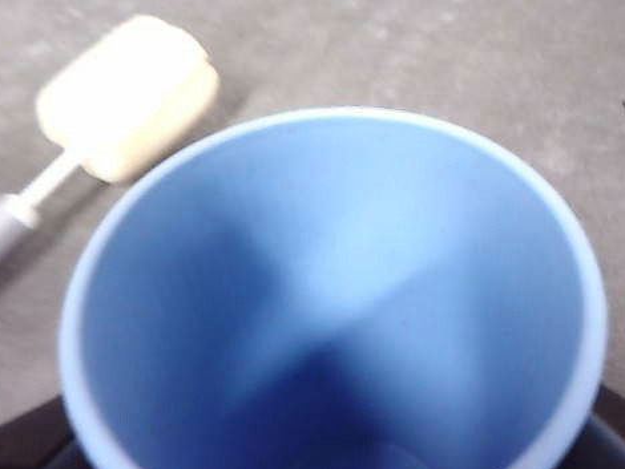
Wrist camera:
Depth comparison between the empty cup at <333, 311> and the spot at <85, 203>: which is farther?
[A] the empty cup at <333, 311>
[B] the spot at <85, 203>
B

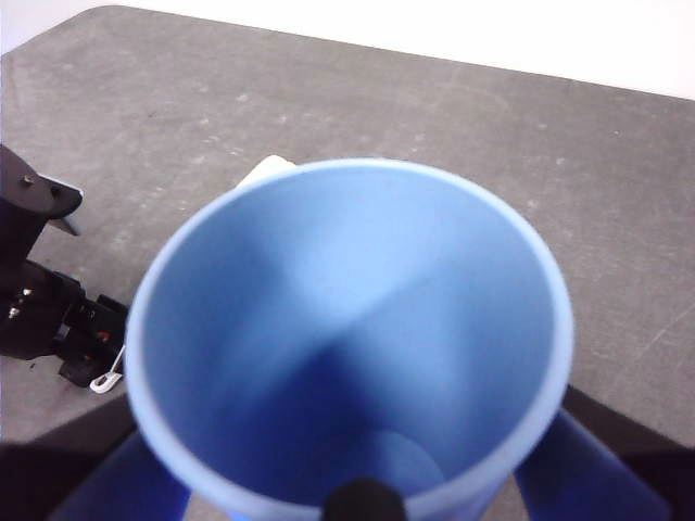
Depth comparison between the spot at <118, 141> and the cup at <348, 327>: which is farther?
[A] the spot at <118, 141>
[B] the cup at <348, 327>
A

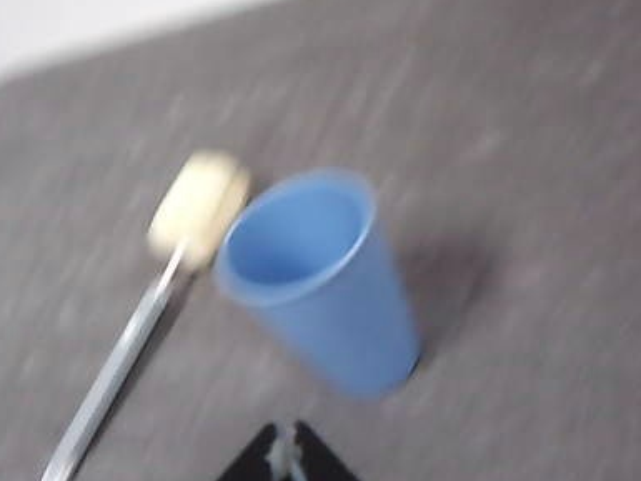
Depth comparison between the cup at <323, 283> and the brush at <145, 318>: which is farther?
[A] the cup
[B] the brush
B

